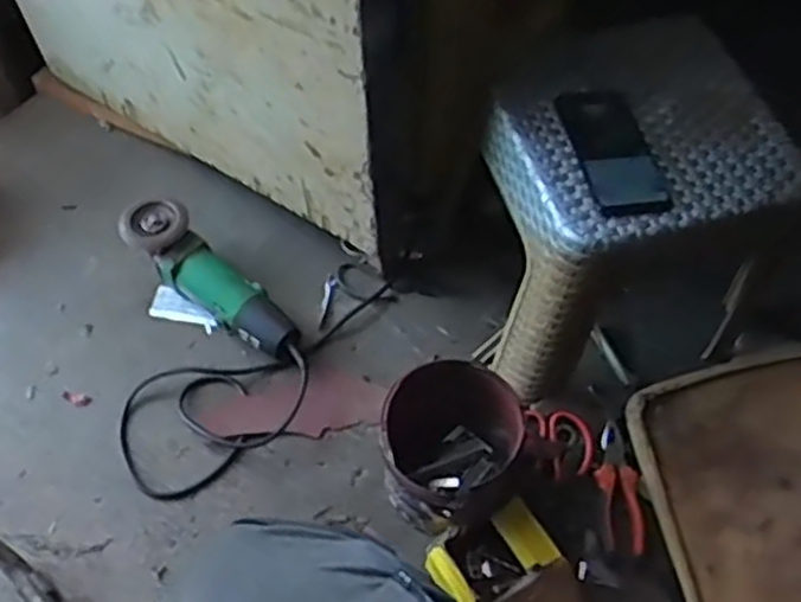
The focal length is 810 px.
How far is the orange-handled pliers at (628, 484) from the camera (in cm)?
96.7
